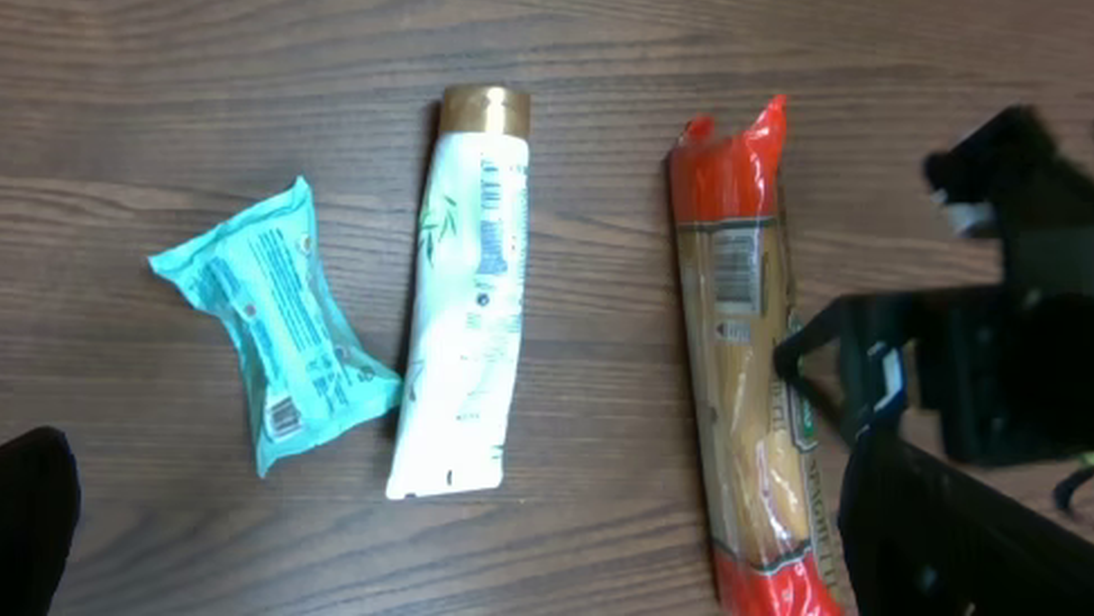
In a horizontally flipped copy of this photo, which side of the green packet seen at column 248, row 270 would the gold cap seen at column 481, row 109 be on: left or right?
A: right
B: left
B
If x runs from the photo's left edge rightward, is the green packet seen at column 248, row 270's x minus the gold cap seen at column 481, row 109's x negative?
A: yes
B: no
A
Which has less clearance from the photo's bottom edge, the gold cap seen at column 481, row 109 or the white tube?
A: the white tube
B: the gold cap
A
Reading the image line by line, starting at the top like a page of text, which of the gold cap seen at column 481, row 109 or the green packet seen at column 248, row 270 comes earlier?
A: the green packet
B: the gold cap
B
